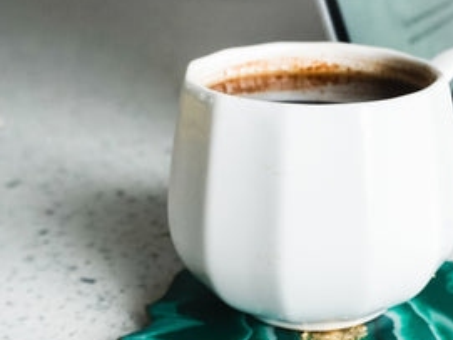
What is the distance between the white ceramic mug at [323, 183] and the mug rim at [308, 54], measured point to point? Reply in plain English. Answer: About 7.8 cm apart.
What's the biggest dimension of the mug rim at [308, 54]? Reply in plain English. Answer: About 8.1 cm, I think.
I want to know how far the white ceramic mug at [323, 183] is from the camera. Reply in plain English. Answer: It's roughly 33.9 cm from the lens.
